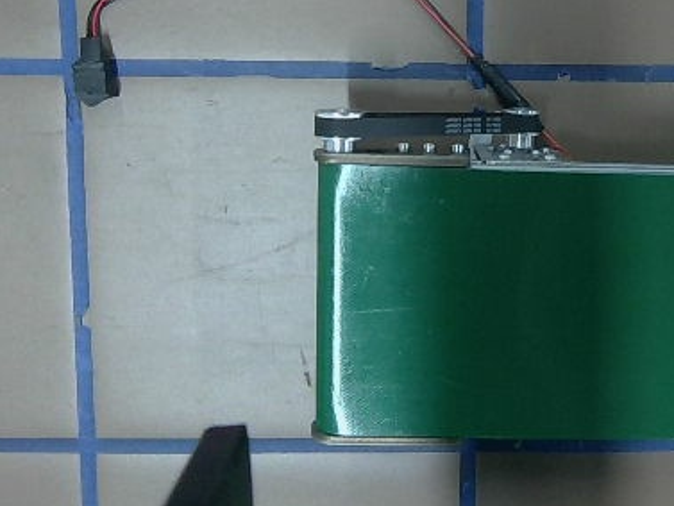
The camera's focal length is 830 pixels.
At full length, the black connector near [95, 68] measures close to 38mm.
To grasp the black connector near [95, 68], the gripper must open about 23mm.
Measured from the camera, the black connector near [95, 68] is 474mm away.
